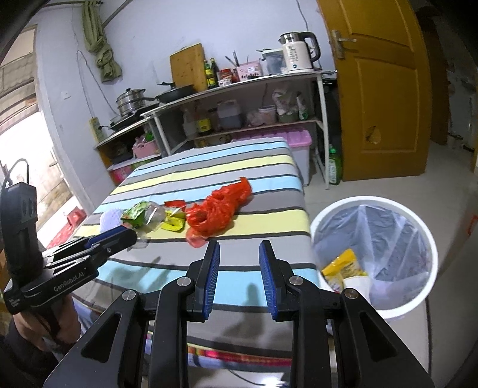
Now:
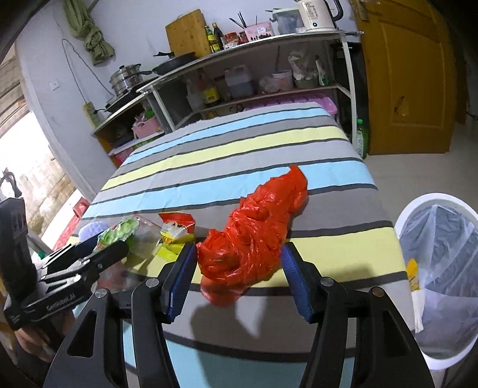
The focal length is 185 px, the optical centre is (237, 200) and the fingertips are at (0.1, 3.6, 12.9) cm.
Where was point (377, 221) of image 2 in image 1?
[291, 206]
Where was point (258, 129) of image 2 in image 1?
[233, 157]
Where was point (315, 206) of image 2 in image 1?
[255, 200]
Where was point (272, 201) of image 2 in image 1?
[227, 192]
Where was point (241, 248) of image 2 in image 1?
[207, 209]
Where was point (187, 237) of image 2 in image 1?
[181, 213]
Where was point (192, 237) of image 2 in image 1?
[184, 213]
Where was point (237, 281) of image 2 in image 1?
[205, 228]
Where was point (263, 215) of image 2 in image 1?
[220, 197]
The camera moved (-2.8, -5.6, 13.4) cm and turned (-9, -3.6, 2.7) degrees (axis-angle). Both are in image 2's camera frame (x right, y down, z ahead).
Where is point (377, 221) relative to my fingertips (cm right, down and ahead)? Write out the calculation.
Same point in image 1: (291, 206)
Lens distortion: too large to triangulate
Estimated depth: about 13.1 cm
Right of the camera: about 12.7 cm
Down from the camera: about 1.9 cm
Offset = (right, down, depth) - fingertips = (12.7, 1.9, 13.1) - (0.1, 3.6, 12.9) = (12.6, -1.7, 0.2) cm
Between the fingers? no
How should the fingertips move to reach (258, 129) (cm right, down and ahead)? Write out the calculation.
Same point in image 1: (233, 157)
Lens distortion: too large to triangulate
Estimated depth: about 32.8 cm
Right of the camera: about 3.9 cm
Down from the camera: about -13.5 cm
Offset = (right, down, depth) - fingertips = (3.9, -13.5, 32.8) - (0.1, 3.6, 12.9) = (3.8, -17.1, 19.9) cm
Between the fingers? no
